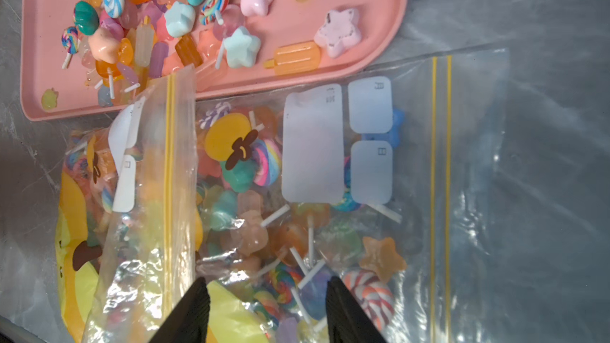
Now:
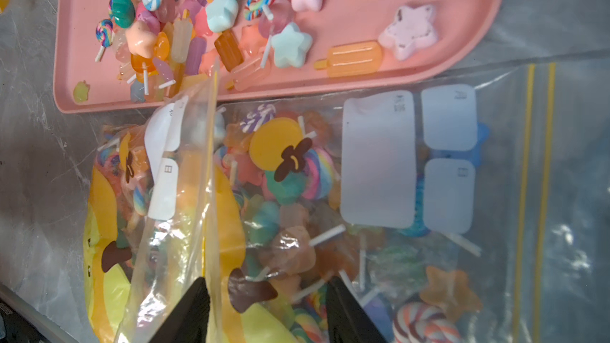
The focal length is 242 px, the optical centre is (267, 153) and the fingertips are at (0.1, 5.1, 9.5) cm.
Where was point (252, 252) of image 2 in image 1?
[213, 237]
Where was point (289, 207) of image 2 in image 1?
[245, 194]
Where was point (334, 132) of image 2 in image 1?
[278, 123]
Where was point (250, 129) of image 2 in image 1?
[207, 125]
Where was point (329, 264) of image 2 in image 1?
[281, 243]
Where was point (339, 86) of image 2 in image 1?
[284, 82]
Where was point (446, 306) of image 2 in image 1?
[376, 268]
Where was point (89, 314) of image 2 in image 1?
[62, 313]
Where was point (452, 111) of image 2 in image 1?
[373, 99]
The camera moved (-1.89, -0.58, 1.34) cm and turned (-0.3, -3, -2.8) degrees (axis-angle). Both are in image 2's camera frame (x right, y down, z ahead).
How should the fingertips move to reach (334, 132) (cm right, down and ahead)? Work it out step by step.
In image 1: (278, 123)
Lens distortion: small
Without the rotation = (278, 123) rotated by (0.3, 3, 2.8) degrees = (292, 122)
Shift in x = 292 - 334 = -42 px
Pixels from centre = 292 - 267 = 25 px
Depth = (focal length * move right - pixels from centre * move ahead) / shift = (242 * (-1.89) - 25 * 1.34) / (-42) = (-457.38 - 33.5) / (-42) = -490.88 / (-42) = 11.7 cm
Right of the camera = (x - centre x) * depth / focal length = (334 - 267) * 11.7 / 242 = 3.2 cm
Down from the camera = (y - centre y) * depth / focal length = (132 - 153) * 11.7 / 242 = -1.0 cm
From the fingertips = (right, down, depth) - fingertips = (3.2, -1.0, 11.7) - (0.1, 5.1, 9.5) = (3.1, -6.1, 2.2) cm
Would closing now pinch that exact spot? no
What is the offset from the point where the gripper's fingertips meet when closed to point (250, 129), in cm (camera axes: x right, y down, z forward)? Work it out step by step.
In image 1: (207, 125)
Lens distortion: small
Without the rotation = (207, 125) rotated by (0.3, 3, 2.8) degrees = (222, 121)
Shift in x = 222 - 250 = -28 px
Pixels from centre = 222 - 267 = -45 px
Depth = (focal length * move right - pixels from centre * move ahead) / shift = (242 * (-1.89) - (-45) * 1.34) / (-28) = (-457.38 - (-60.3)) / (-28) = -397.08 / (-28) = 14.2 cm
Right of the camera = (x - centre x) * depth / focal length = (250 - 267) * 14.2 / 242 = -1.0 cm
Down from the camera = (y - centre y) * depth / focal length = (129 - 153) * 14.2 / 242 = -1.4 cm
From the fingertips = (right, down, depth) - fingertips = (-1.0, -1.4, 14.2) - (0.1, 5.1, 9.5) = (-1.1, -6.5, 4.7) cm
Would closing now pinch that exact spot? no
